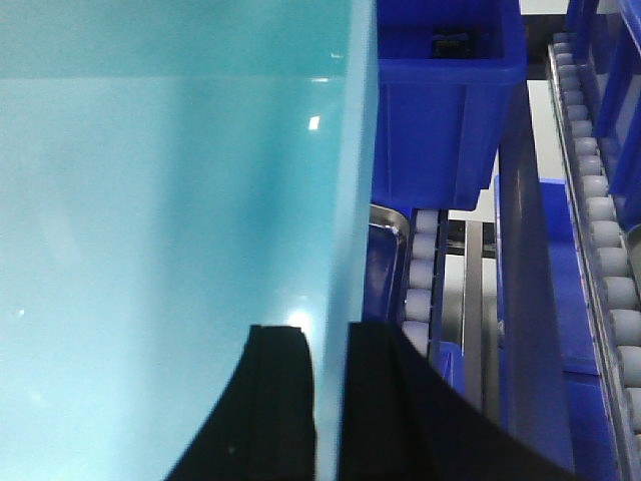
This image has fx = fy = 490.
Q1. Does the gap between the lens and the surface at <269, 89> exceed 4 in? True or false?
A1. True

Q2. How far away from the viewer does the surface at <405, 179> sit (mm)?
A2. Roughly 493 mm.

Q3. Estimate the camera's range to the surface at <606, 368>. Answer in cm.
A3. Depth: 41.2 cm.

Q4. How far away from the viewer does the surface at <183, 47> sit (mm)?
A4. Around 219 mm.

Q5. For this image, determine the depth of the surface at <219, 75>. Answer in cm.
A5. 22.6 cm or so.

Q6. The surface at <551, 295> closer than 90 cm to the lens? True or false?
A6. True

